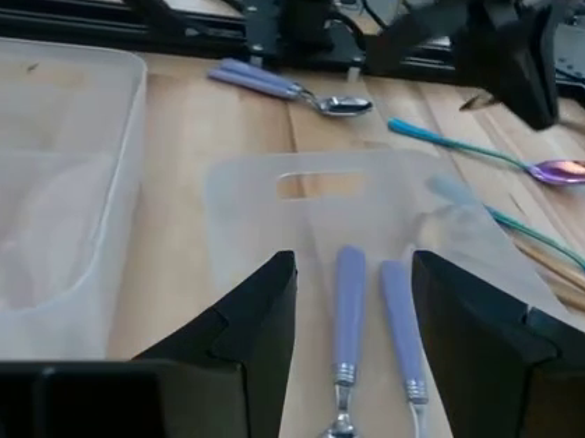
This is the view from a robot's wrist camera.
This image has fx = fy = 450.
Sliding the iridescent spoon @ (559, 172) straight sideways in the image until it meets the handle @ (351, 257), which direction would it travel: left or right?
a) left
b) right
a) left
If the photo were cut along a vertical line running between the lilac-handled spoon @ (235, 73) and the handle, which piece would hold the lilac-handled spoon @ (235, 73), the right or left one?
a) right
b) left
b) left
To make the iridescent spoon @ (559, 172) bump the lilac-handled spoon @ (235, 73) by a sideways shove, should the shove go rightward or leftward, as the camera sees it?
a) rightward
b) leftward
b) leftward
